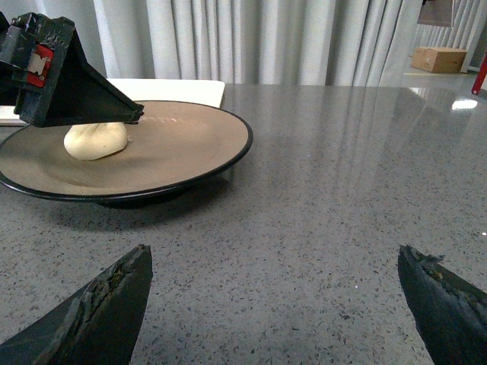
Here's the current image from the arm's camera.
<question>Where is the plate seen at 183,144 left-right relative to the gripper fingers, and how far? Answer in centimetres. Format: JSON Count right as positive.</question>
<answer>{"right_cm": -7.4}</answer>
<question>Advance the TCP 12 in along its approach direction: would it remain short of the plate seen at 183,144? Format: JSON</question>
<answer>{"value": false}</answer>
